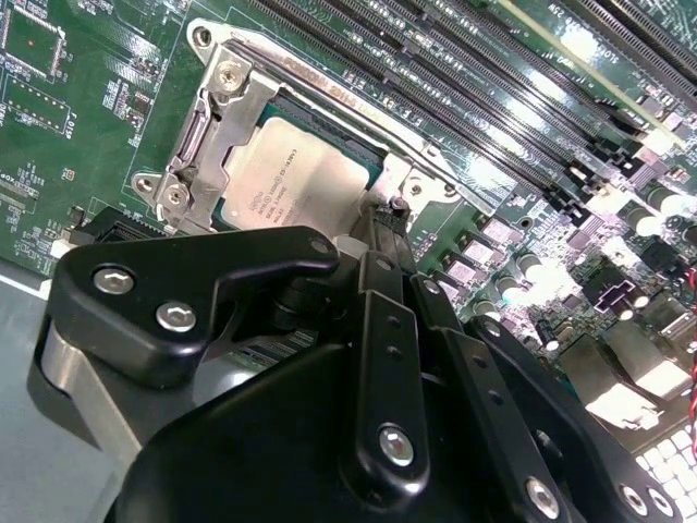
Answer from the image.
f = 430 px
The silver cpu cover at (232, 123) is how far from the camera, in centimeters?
14 cm or so.
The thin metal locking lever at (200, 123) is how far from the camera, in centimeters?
14 cm or so.
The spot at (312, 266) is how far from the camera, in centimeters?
11 cm or so.
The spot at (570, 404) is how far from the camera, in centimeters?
10 cm or so.
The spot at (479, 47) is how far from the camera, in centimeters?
13 cm or so.
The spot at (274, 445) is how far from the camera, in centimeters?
6 cm or so.
